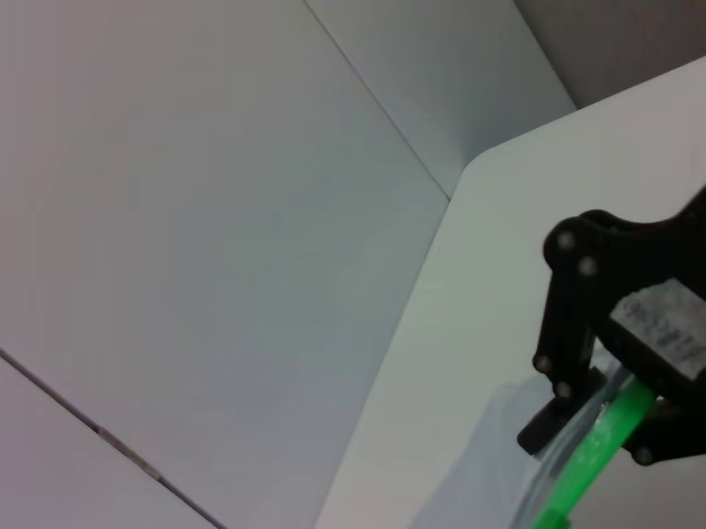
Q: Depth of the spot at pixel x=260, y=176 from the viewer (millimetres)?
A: approx. 540 millimetres
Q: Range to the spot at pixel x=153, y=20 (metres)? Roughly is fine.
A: approx. 0.50 metres
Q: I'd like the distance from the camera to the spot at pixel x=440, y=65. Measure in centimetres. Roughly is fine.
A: approx. 74 centimetres
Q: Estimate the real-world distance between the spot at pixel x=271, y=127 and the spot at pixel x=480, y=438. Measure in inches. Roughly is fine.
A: approx. 12 inches
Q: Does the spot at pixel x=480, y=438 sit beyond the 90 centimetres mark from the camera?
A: nope
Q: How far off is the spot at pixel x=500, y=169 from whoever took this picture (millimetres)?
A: approx. 657 millimetres
